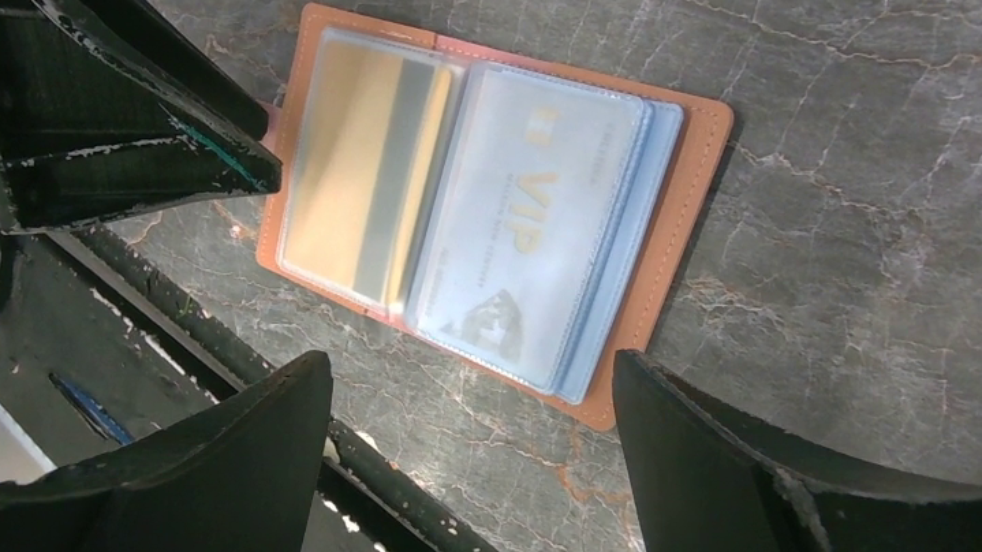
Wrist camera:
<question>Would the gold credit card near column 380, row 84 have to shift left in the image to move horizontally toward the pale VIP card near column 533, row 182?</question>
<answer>no</answer>
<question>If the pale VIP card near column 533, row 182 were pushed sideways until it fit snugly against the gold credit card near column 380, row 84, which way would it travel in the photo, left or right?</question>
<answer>left</answer>
